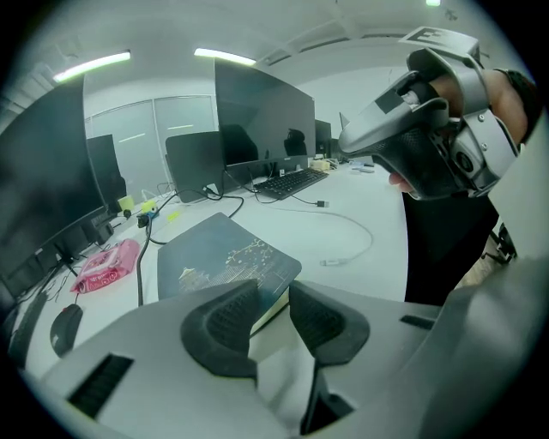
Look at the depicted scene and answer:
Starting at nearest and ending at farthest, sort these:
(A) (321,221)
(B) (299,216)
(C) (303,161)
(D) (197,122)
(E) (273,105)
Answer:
(A) (321,221), (B) (299,216), (E) (273,105), (C) (303,161), (D) (197,122)

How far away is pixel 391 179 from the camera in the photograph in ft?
0.369

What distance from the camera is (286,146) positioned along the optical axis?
0.545 metres

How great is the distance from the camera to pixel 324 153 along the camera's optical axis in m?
1.248

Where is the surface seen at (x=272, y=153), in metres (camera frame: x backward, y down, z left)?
(-0.496, -0.256, 0.008)

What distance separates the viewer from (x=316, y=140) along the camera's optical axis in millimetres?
1232

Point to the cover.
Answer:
(225, 258)

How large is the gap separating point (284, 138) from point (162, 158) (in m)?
2.789

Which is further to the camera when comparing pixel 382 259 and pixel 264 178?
pixel 264 178

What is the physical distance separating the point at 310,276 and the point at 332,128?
3.404 m

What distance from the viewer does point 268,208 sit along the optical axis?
34.6cm

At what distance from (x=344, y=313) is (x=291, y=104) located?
72.7 cm

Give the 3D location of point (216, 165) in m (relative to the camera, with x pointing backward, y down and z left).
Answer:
(-0.464, -0.196, 0.224)

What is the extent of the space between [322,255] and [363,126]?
0.542 feet

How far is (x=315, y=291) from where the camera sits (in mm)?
81

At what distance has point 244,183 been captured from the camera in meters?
0.580

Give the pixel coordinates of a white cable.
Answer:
[331, 262]

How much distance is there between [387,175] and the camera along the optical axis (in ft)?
2.168

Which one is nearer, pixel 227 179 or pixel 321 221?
pixel 321 221
